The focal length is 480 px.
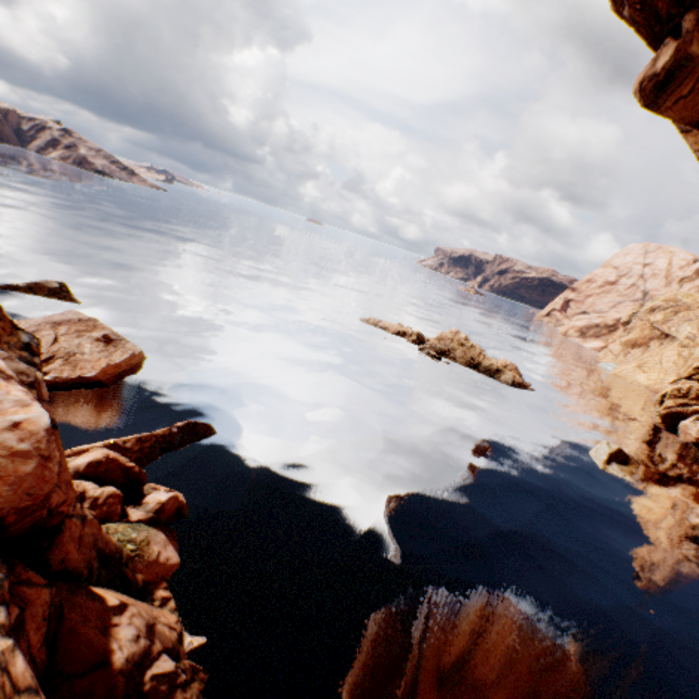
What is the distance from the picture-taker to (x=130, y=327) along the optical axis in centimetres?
2595

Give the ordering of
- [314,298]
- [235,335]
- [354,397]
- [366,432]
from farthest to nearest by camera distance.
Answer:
1. [314,298]
2. [235,335]
3. [354,397]
4. [366,432]

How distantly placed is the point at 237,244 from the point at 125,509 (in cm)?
7052

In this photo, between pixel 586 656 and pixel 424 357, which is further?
pixel 424 357

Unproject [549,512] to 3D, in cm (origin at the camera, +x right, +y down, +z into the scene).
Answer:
(837, 682, 1908)

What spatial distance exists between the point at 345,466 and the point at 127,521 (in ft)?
27.8

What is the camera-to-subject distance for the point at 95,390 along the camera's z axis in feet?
60.1

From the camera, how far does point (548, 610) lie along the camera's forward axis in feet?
42.9

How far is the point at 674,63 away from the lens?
61.6 ft

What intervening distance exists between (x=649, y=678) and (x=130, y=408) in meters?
18.0

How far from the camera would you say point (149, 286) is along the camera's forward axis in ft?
117

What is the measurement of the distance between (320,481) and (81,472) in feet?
24.0

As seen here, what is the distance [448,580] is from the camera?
13.2 metres

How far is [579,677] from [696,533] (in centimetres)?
1494

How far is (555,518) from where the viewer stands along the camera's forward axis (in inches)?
736

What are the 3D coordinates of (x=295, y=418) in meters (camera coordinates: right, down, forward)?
(-2.30, 3.06, 20.86)

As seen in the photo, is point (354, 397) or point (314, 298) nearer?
point (354, 397)

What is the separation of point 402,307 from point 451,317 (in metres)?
9.90

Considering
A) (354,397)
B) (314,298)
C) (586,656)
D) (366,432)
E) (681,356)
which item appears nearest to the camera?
(586,656)

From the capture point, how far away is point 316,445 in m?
19.0

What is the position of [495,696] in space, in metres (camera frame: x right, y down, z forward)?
(3.21, 7.60, 9.94)

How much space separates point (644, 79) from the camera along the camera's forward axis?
2071 cm

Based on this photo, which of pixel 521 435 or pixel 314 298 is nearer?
pixel 521 435
